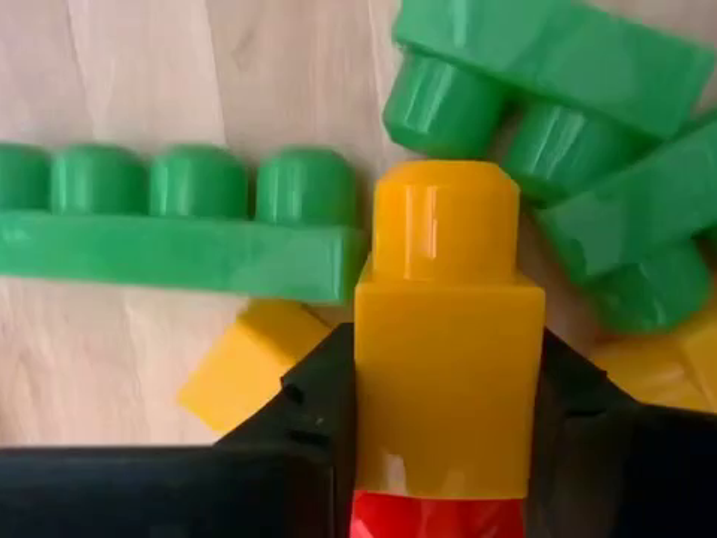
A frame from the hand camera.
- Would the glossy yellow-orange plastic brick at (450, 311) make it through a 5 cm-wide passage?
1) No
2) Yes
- 2) Yes
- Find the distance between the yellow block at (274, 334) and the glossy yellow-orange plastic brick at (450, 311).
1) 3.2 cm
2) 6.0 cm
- 2) 6.0 cm
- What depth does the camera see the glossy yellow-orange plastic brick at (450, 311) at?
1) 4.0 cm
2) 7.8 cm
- 2) 7.8 cm
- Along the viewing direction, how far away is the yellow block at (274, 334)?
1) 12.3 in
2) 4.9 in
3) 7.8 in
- 2) 4.9 in
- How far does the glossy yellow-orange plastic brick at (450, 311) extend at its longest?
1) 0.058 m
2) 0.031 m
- 1) 0.058 m
